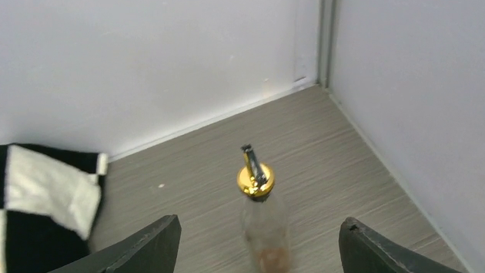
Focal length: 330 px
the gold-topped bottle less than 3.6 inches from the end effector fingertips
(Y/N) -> N
